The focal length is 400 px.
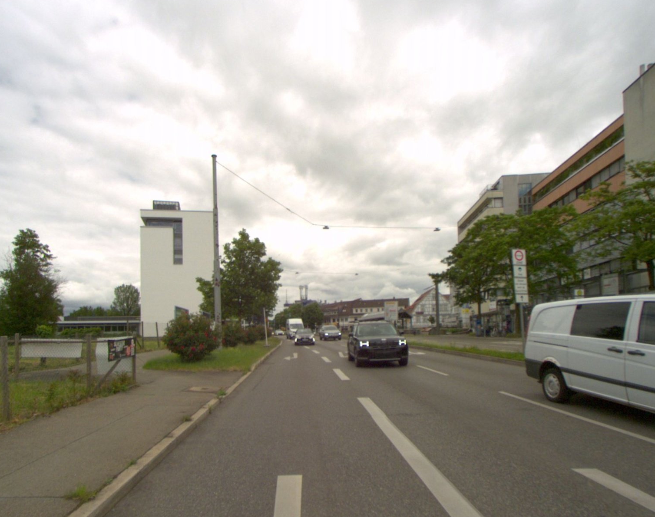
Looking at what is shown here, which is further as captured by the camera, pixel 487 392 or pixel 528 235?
pixel 528 235

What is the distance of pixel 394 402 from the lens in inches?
320

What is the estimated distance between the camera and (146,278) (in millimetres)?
71374

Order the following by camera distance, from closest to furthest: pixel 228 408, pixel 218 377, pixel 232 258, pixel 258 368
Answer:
pixel 228 408 < pixel 218 377 < pixel 258 368 < pixel 232 258

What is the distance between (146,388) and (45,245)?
52079 mm

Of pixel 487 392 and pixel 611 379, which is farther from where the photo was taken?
pixel 487 392

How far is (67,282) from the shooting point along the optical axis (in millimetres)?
47512

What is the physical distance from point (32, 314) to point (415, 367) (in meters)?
48.4

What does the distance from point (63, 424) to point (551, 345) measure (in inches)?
339

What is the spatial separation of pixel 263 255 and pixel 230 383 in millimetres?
17573

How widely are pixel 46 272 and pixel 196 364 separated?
1981 inches

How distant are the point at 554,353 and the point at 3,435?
354 inches

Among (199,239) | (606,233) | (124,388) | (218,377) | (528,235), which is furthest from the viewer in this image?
(199,239)

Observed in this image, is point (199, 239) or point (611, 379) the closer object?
point (611, 379)

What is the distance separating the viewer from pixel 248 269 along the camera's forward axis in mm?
29433

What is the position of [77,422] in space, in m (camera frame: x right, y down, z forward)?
(-4.27, 2.76, 6.06)

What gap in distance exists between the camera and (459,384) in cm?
1010

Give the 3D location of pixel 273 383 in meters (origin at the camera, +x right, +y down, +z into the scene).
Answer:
(-1.64, 3.71, 11.25)

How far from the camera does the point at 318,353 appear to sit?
23.0 m

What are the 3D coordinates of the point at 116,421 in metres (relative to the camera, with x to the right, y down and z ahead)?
(-3.63, 2.77, 6.15)

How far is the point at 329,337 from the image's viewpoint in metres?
42.2

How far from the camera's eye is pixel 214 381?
11525 mm

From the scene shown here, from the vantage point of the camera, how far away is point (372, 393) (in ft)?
30.7
